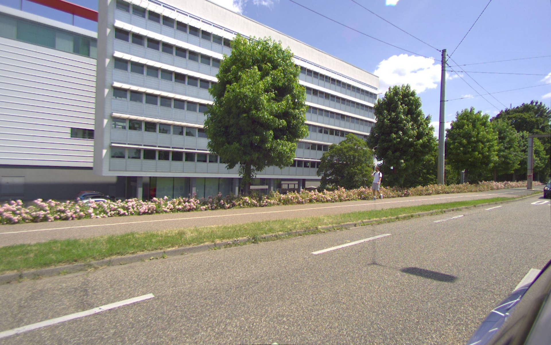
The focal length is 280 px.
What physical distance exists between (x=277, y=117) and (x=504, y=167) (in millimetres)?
34842

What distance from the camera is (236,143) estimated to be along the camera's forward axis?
37.2 feet

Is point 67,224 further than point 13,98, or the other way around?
point 13,98

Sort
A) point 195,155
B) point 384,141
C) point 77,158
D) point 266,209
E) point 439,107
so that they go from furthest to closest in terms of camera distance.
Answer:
1. point 77,158
2. point 195,155
3. point 439,107
4. point 384,141
5. point 266,209

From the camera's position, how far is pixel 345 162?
40.4 metres

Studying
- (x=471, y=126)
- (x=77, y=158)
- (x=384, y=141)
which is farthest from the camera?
(x=77, y=158)

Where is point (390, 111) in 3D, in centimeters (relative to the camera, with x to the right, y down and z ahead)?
(822, -387, 1972)

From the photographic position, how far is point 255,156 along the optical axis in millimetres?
11977

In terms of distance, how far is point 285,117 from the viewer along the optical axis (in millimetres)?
13040

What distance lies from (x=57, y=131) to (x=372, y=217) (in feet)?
166

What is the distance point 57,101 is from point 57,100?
0.58 ft

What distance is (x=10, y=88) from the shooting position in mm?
40301

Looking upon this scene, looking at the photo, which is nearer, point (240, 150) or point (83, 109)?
point (240, 150)

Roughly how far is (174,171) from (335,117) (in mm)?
35462

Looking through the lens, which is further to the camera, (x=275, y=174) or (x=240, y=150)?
(x=275, y=174)

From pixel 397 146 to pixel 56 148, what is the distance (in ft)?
158

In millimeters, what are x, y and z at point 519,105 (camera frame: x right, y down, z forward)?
(49661, -12286, 57039)

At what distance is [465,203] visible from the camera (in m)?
13.8

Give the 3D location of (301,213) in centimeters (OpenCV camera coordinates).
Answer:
(105, 151, 1010)

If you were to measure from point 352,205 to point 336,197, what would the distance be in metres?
2.02

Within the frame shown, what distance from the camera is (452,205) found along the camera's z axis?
12642mm

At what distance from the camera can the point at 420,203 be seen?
13.5 meters

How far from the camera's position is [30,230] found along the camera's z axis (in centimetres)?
674
